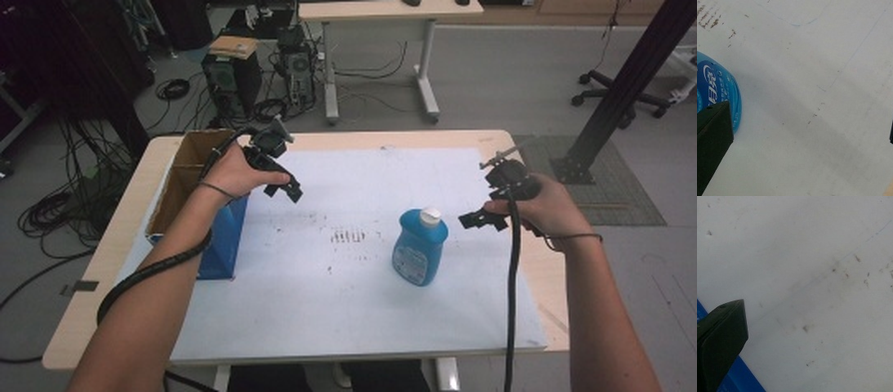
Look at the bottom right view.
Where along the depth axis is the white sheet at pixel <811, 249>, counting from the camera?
206 millimeters
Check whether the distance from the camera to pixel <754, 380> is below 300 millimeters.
Yes
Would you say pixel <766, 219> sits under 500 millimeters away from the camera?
Yes
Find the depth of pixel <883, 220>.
204 millimeters
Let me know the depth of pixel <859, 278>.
205 millimeters
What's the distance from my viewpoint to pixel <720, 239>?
208 millimeters
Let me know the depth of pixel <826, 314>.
205 millimeters
